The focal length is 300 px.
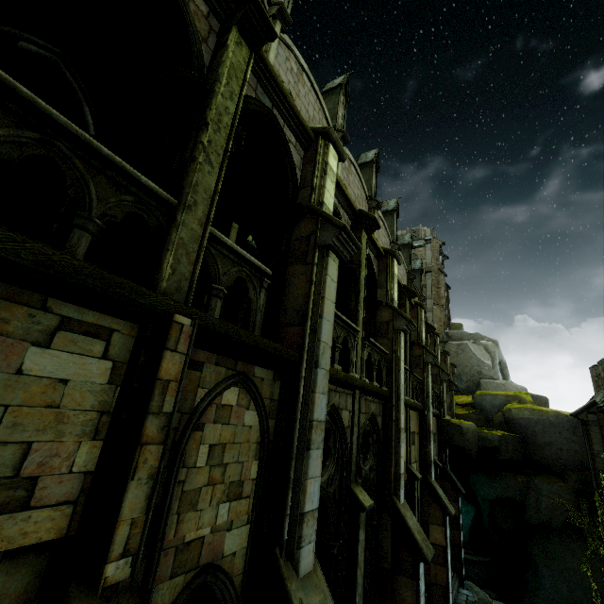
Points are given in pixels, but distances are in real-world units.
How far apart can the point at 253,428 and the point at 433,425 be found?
56.5 ft

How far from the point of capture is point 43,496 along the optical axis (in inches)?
94.0

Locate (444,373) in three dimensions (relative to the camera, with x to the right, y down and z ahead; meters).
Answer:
(9.57, 4.80, 20.34)

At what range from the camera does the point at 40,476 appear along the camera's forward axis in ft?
7.80

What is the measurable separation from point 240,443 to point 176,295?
2.32 meters

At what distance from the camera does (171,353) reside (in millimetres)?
3201

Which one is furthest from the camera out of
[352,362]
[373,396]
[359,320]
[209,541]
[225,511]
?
[373,396]

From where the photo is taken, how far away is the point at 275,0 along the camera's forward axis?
39.0ft

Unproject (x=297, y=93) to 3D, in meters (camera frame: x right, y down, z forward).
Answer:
(-0.19, -9.24, 13.41)

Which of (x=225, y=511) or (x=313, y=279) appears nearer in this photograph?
(x=225, y=511)

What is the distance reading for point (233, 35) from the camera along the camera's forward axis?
4.77 metres

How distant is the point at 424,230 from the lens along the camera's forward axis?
42562 mm

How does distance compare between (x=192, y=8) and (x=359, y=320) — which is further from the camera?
(x=359, y=320)

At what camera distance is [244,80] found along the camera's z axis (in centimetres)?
493

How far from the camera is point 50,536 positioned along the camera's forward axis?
2402 mm

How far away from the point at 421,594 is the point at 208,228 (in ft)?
35.5

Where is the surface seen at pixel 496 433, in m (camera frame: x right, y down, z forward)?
(13.44, 9.08, 20.83)

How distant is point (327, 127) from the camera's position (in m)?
7.12

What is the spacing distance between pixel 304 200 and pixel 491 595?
86.4 ft

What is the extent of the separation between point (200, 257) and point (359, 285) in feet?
19.4

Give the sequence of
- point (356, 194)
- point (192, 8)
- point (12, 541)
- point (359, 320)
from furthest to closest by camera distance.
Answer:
point (356, 194) → point (359, 320) → point (192, 8) → point (12, 541)

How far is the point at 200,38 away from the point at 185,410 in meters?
5.55

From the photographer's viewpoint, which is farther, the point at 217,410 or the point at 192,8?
the point at 192,8
